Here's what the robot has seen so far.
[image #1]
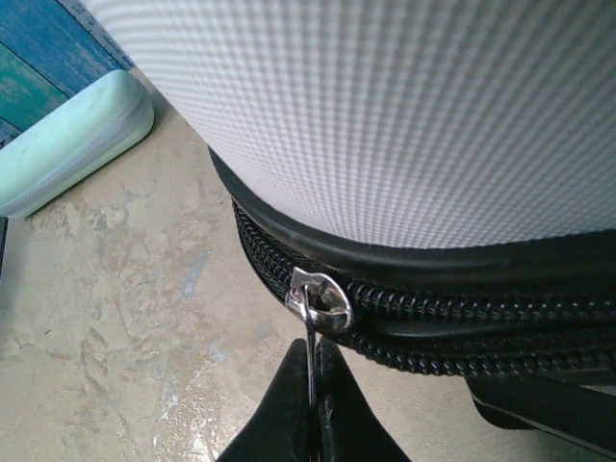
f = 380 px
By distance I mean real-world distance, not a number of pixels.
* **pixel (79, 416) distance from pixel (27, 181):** 0.22 m
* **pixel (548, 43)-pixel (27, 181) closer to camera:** pixel (548, 43)
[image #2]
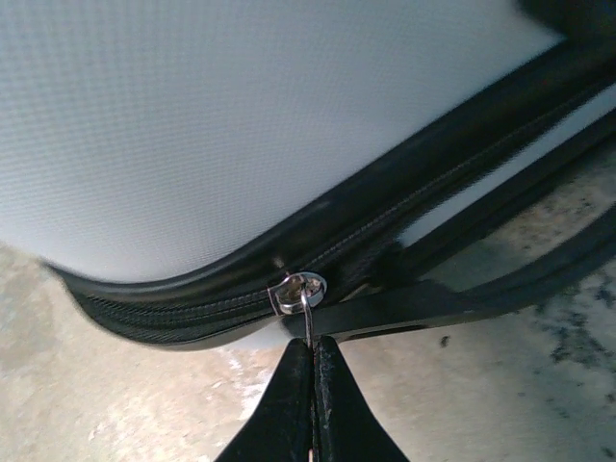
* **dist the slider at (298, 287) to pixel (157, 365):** 0.14 m
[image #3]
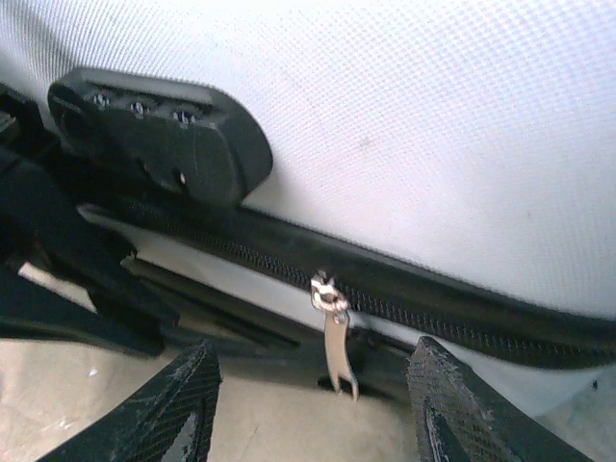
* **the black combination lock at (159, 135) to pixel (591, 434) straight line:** 0.22 m
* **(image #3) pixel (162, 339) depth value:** 0.15 m
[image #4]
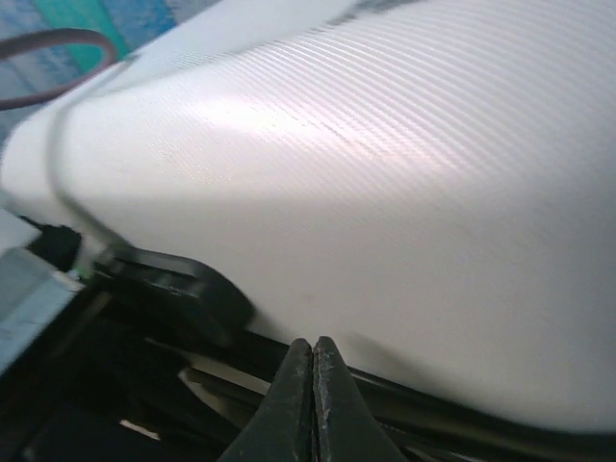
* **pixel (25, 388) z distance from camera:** 0.13 m
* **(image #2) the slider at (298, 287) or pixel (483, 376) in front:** the slider at (298, 287)
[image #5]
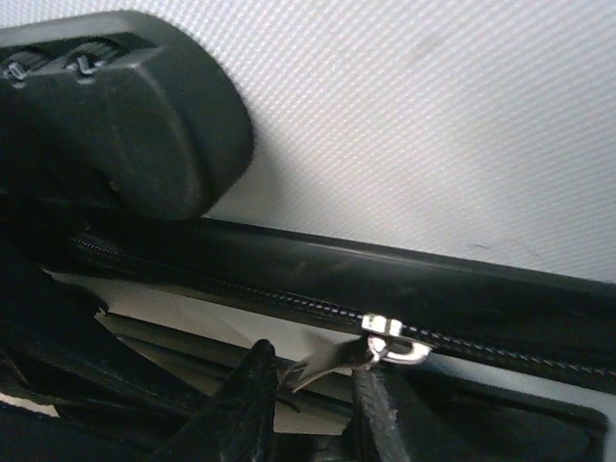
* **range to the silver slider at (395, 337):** 0.07 m
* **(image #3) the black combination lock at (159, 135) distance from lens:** 0.10 m
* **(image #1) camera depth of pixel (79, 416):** 0.22 m
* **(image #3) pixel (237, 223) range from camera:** 0.12 m
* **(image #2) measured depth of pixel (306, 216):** 0.10 m
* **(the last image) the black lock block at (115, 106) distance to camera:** 0.05 m
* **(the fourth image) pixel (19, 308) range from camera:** 0.10 m
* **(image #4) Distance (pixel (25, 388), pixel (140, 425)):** 0.07 m
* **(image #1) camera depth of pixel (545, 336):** 0.06 m
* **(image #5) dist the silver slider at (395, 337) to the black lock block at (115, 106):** 0.06 m
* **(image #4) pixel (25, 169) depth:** 0.16 m
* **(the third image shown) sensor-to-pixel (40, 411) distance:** 0.21 m
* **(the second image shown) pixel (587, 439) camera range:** 0.15 m
